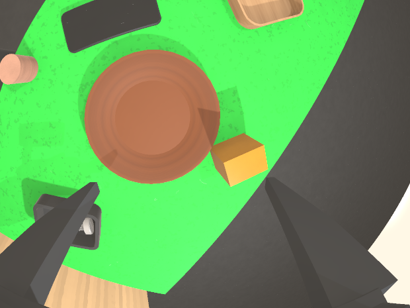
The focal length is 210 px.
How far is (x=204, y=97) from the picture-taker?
0.299 meters

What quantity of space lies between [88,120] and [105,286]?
51.1cm

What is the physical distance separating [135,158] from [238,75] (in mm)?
211

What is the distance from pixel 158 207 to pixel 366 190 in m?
2.439

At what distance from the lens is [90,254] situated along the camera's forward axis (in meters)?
0.353

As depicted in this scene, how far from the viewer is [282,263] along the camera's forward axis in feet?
5.628

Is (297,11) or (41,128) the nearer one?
(41,128)

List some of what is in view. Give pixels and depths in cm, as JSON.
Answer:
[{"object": "phone", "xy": [108, 19], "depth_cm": 22.2}, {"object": "block", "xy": [238, 158], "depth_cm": 29.1}, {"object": "plate", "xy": [152, 117], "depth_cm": 29.6}, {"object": "cylinder", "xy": [18, 68], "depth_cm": 16.8}, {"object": "bolt", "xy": [87, 226], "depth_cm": 29.7}]

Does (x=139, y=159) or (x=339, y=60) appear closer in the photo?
(x=139, y=159)

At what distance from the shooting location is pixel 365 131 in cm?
145.0

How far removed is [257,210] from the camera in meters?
1.318

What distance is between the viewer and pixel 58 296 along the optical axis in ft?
1.122

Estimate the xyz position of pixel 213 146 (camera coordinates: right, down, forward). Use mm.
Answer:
(15, -12, 342)

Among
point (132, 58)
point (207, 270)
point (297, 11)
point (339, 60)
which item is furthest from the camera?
point (207, 270)

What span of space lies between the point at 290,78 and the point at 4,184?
1.870 ft

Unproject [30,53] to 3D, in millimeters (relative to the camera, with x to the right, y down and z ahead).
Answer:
(-259, -150, 204)

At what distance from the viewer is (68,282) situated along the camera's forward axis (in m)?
0.402

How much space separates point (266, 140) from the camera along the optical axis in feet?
1.233
